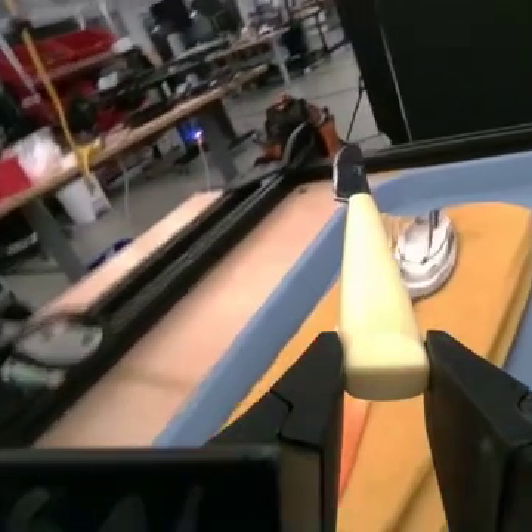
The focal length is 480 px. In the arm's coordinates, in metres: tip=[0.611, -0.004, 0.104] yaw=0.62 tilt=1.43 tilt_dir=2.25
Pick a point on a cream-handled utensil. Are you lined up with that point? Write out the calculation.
Cream-handled utensil: pixel (374, 302)
Where the gripper would land, going straight down: (378, 351)
Error right in the picture ≈ 0.003 m
Error up in the picture ≈ 0.010 m
Picture right, in the arm's axes = (cos(yaw), sin(yaw)) = (cos(0.62), sin(0.62)) = (0.814, 0.581)
Picture up, in the arm's axes = (-sin(yaw), cos(yaw)) = (-0.581, 0.814)
Move = error right × picture right + error up × picture up = 0.003 × (0.814, 0.581) + 0.010 × (-0.581, 0.814) = (-0.003, 0.010) m
New position = tip + move = (0.611, -0.004) + (-0.003, 0.010) = (0.608, 0.006) m
Length of the move = √((-0.003)² + 0.010²) = 0.010 m
Lined up (within 0.02 m)? 0.010 < 0.02, so yes
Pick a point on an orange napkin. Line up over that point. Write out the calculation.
Orange napkin: pixel (486, 259)
Where the gripper would land, going straight down: (378, 351)
Error right in the picture ≈ 0.051 m
Error up in the picture ≈ 0.153 m
Picture right, in the arm's axes = (cos(yaw), sin(yaw)) = (cos(0.62), sin(0.62)) = (0.814, 0.581)
Picture up, in the arm's axes = (-sin(yaw), cos(yaw)) = (-0.581, 0.814)
Move = error right × picture right + error up × picture up = 0.051 × (0.814, 0.581) + 0.153 × (-0.581, 0.814) = (-0.047, 0.154) m
New position = tip + move = (0.611, -0.004) + (-0.047, 0.154) = (0.564, 0.150) m
Length of the move = √((-0.047)² + 0.154²) = 0.161 m
Lined up to begin with (within 0.02 m)? 0.161 ≥ 0.02, so no
